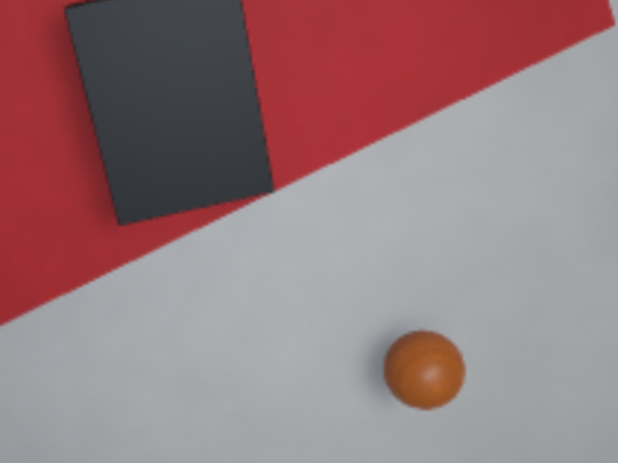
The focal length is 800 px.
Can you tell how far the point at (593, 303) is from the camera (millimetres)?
Roughly 480 mm from the viewpoint.

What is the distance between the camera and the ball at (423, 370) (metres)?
Maybe 0.427 m.

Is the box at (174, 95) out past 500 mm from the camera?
no

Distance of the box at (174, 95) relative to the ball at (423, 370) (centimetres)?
About 19.1 cm.

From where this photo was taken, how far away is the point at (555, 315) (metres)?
0.478 m.

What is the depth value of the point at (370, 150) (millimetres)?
425 mm, roughly.

